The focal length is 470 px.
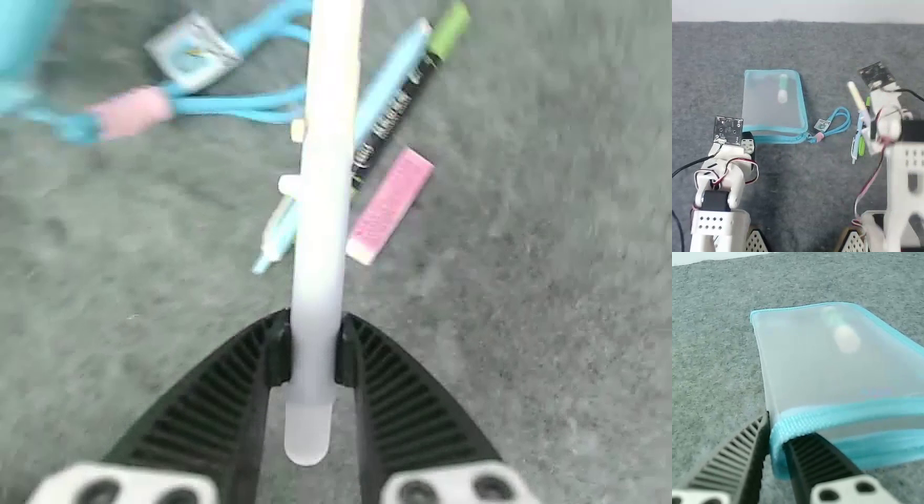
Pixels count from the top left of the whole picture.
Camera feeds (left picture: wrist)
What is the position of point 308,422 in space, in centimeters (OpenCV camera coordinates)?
(-1.1, 4.8, 13.3)

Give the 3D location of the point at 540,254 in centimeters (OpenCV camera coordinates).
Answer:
(10.2, 0.1, 25.1)

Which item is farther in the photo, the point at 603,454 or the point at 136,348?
the point at 603,454

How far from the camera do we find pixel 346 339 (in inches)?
4.78

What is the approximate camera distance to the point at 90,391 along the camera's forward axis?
0.233 meters

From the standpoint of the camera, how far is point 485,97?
23.5cm

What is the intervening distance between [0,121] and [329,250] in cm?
18.3

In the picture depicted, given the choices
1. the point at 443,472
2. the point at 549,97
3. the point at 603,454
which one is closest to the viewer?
the point at 443,472

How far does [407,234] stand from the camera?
24.1cm

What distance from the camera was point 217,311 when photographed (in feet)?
0.772

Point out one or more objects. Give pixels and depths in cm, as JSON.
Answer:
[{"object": "small tag", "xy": [191, 51], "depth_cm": 21.5}, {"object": "green-capped pen", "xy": [395, 111], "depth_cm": 23.1}, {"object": "blue pen", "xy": [388, 86], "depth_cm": 22.5}]

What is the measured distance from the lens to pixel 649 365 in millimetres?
268

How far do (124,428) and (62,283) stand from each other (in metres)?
0.078

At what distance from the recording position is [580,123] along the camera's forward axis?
0.796 feet

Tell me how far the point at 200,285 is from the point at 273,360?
12.9cm

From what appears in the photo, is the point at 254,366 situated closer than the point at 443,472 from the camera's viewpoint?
No

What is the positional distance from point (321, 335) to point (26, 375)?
0.182 metres

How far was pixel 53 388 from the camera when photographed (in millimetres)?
231
